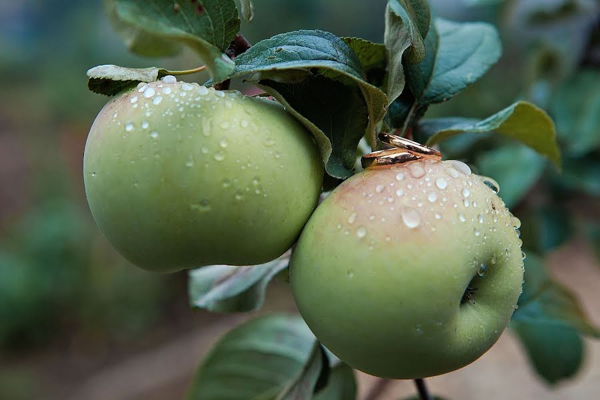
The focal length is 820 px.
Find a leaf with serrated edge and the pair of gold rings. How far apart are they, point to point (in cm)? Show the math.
Leaf with serrated edge: pixel (308, 64), depth ~ 23.2 cm
Pair of gold rings: pixel (398, 153), depth ~ 24.5 cm
Gap across the image ~ 3.6 cm
Depth gap = 24.5 - 23.2 = 1.3 cm
Total distance = sqrt(gap across the image**2 + depth gap**2) = sqrt(3.6**2 + 1.3**2) = 3.8 cm
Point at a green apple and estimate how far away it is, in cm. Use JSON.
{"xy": [199, 177], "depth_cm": 22.6}
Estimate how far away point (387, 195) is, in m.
0.233
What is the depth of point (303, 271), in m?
0.240
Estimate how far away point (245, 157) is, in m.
0.229
